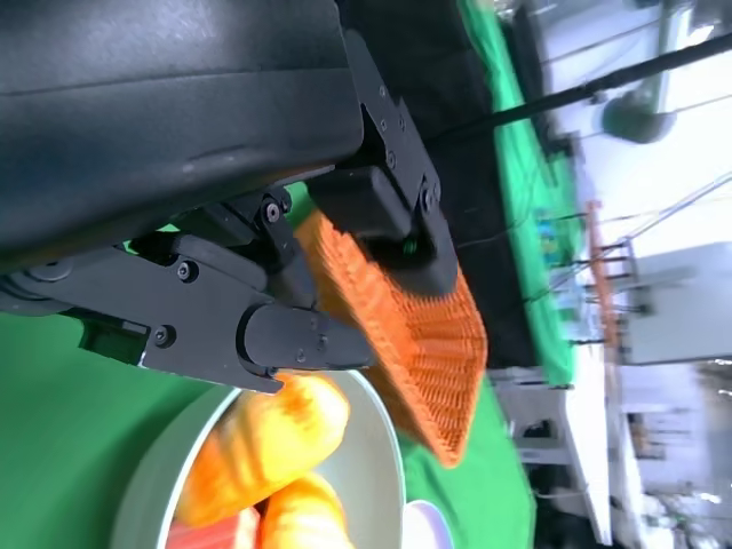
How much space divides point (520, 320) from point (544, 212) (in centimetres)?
26.6

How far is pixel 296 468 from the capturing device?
9.11 inches

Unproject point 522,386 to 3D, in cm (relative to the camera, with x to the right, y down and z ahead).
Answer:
(37.6, 28.1, 113.4)

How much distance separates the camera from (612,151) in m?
1.78

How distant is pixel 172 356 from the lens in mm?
85

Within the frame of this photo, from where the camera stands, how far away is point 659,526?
2488 millimetres

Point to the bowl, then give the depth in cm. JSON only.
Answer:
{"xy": [372, 459], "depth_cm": 34.3}

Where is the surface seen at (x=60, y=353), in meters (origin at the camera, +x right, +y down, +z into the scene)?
(-0.174, 0.043, 0.244)

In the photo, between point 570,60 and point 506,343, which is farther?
point 570,60

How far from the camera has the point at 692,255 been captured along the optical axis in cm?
148.6

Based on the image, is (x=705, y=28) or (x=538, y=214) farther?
(x=705, y=28)

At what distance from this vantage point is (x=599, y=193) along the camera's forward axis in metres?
1.87

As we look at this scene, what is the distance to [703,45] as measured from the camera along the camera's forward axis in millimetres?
670

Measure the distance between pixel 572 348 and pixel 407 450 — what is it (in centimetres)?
71.2

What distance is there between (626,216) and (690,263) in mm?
470

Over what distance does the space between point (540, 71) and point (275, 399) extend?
3.834ft

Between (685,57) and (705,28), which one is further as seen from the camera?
(705,28)

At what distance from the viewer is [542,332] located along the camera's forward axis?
3.347 ft
